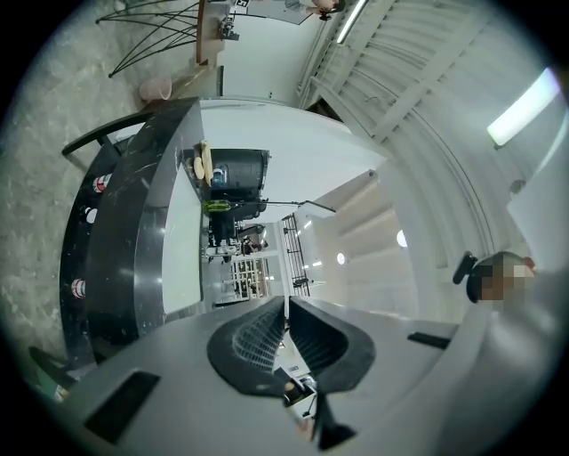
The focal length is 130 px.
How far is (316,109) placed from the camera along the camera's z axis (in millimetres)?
2634

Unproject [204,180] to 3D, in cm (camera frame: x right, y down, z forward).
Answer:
(-41.3, -25.5, 59.4)

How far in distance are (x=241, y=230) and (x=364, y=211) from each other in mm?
5025

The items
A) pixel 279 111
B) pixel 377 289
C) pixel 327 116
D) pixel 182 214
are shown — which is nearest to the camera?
pixel 182 214

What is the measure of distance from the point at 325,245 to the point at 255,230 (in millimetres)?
4781

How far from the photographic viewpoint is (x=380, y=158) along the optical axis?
1.327m

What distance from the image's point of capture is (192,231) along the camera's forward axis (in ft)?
1.554

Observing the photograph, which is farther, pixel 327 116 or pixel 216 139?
pixel 327 116

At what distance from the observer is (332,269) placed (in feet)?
20.194

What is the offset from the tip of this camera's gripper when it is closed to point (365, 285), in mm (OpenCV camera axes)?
(3321, 2250, 4850)

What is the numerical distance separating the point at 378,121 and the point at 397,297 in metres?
5.209

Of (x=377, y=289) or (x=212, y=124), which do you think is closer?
(x=212, y=124)

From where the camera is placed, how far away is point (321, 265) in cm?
629.4

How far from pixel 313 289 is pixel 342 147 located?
20.124ft

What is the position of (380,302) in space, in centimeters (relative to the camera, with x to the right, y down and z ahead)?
(365.9, 278.4, 423.0)

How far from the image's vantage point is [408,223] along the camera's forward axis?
1215 mm

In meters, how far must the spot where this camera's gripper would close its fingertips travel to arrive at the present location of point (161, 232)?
0.323

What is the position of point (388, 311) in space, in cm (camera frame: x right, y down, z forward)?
(383.2, 302.2, 386.8)

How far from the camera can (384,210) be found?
4370 mm

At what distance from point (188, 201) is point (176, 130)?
0.828 feet

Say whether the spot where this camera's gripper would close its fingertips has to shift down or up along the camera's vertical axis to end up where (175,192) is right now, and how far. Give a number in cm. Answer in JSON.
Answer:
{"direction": "up", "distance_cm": 16.3}

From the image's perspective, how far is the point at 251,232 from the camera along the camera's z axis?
246.1cm

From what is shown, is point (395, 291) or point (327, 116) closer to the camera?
point (327, 116)

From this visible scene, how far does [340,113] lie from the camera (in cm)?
191.3

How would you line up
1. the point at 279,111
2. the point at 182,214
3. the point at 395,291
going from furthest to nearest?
the point at 395,291, the point at 279,111, the point at 182,214

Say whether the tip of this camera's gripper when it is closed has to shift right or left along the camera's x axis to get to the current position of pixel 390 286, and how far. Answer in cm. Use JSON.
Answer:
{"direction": "right", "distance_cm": 378.6}

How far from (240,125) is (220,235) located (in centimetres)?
135.2
